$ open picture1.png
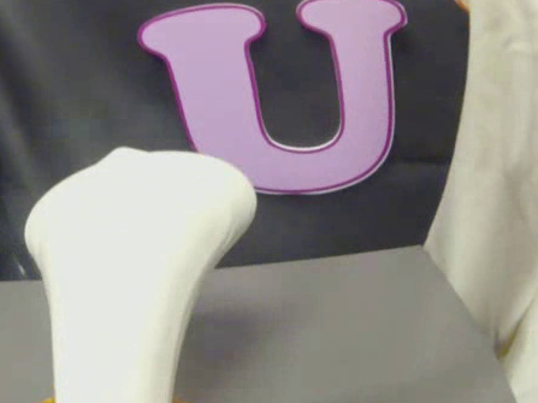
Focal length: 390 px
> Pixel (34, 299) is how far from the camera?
That's 0.306 meters.
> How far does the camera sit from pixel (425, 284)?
Approximately 0.312 meters.
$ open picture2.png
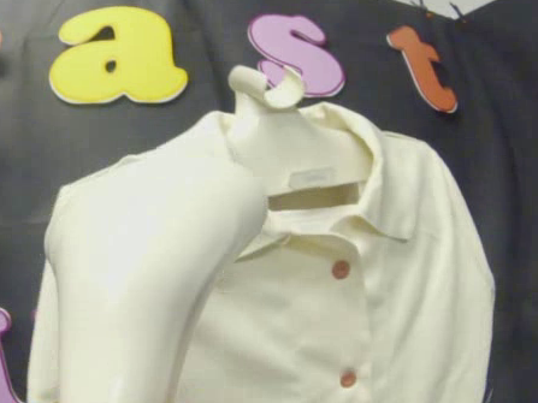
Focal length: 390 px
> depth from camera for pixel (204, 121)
It's 0.294 meters away.
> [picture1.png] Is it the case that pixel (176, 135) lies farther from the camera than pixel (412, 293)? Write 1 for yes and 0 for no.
1
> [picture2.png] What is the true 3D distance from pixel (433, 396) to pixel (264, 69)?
roughly 0.621 meters
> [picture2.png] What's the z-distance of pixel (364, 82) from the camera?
The depth is 0.777 meters.
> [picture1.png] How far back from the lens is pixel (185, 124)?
Looks like 0.497 meters.
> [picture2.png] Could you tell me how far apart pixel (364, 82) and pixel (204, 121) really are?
It's about 0.588 meters.
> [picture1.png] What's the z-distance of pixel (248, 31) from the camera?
0.432 meters, roughly.
